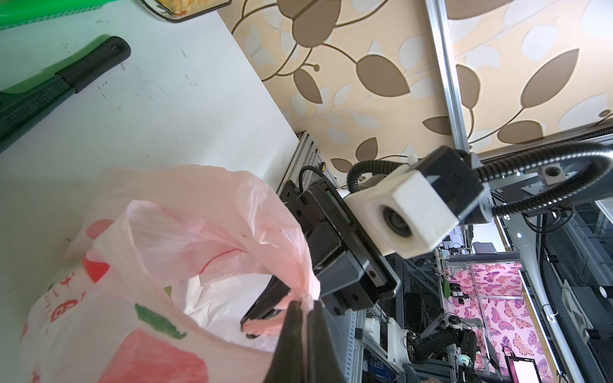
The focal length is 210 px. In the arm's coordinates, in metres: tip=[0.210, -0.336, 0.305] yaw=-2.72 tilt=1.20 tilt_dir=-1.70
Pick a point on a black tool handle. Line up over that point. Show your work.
Black tool handle: at (63, 83)
Where the gripper would land: (104, 309)
Error right in the image ≈ -0.113 m
Error up in the image ≈ 0.222 m
Image right, in the arm's axes = (cos(yaw), sin(yaw)) = (cos(-2.72), sin(-2.72)) = (-0.912, -0.409)
Image up, in the arm's axes = (-sin(yaw), cos(yaw)) = (0.409, -0.912)
Move = error right · image right + error up · image up = -0.113 · (-0.912, -0.409) + 0.222 · (0.409, -0.912) = (0.194, -0.156) m
Goal = tip + move = (0.210, -0.336) + (0.194, -0.156) = (0.404, -0.492) m
Length of the move = √(0.194² + (-0.156)²) = 0.249 m
Lined up already (within 0.02 m)? 0.249 ≥ 0.02, so no
